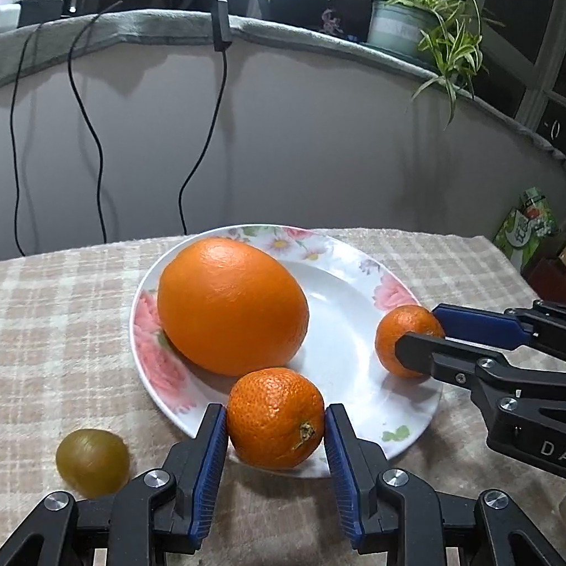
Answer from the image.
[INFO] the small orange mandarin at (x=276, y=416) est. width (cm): 3.2
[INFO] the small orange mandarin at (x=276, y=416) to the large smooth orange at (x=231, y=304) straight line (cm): 5.7
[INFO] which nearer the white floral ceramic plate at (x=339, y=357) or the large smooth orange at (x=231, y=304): large smooth orange
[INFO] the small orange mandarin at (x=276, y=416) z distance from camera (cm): 10.3
